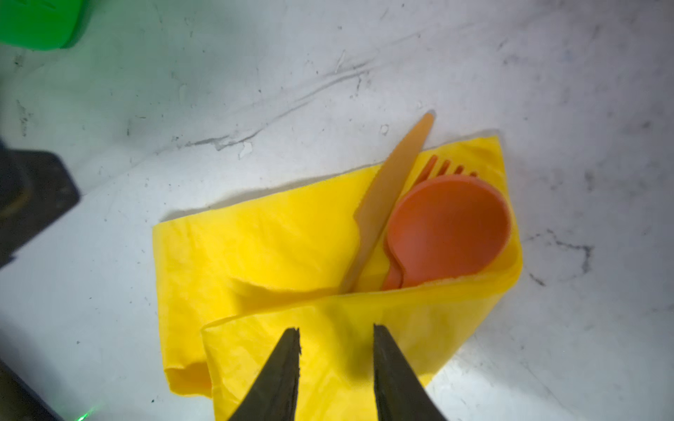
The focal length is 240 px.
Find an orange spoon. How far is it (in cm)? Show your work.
Pixel: (448, 234)
Edge pixels: (406, 287), (483, 181)
Size in pixels = √((483 - 406)² + (287 - 181)²) = 131 px
Physical size ≈ 4.9 cm
Distance from the camera = focal length × physical size / size in pixels = 240 × 4.9 / 131 = 9.0 cm
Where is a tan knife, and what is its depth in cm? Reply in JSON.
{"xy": [373, 212], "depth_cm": 10.9}
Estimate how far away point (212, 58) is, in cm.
13.4
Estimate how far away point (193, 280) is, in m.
0.143
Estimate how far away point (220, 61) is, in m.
0.133
